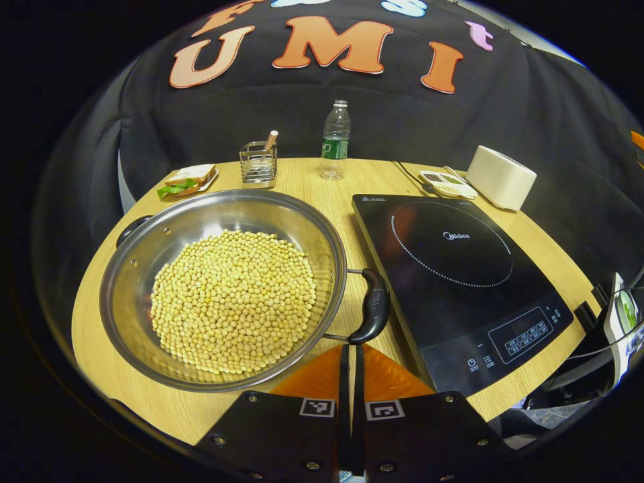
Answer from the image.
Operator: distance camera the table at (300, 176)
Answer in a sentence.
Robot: It's 51.0 cm away.
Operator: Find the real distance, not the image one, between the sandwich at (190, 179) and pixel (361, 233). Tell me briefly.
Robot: Around 39.7 cm, point to point.
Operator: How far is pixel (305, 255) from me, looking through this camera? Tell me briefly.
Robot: 26.3 cm from the camera.
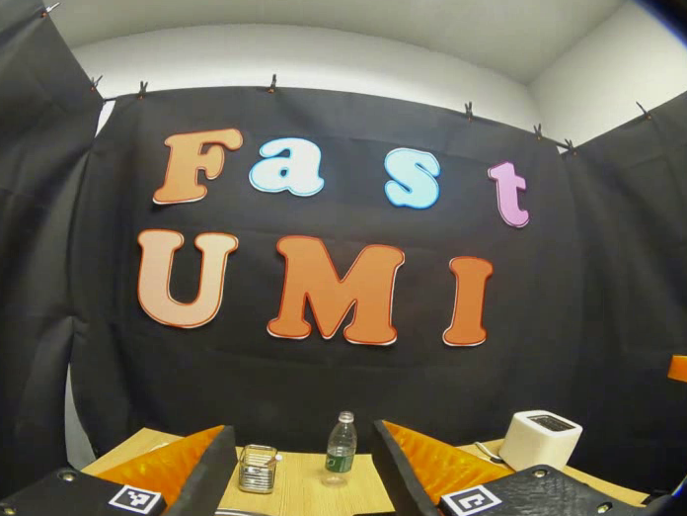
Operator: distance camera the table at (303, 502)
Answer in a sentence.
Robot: It's 43.6 cm away.
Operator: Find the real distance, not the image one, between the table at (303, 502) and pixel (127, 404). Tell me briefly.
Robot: Around 71.3 cm, point to point.
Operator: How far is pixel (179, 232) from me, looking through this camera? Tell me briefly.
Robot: 82.6 cm from the camera.
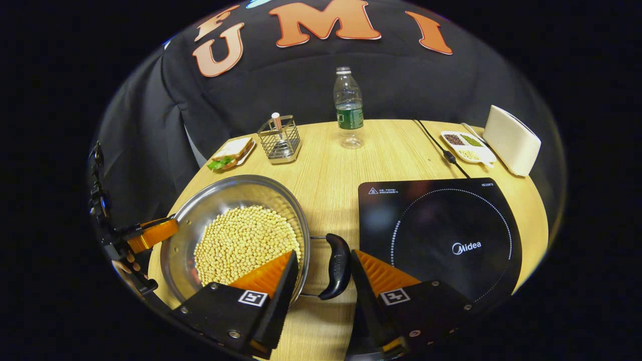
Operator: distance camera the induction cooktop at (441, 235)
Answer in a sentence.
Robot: It's 14.9 cm away.
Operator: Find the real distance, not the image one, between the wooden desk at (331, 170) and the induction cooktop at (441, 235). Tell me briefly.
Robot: Around 25.8 cm, point to point.
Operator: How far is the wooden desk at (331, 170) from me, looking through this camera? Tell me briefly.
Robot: 34.5 cm from the camera.
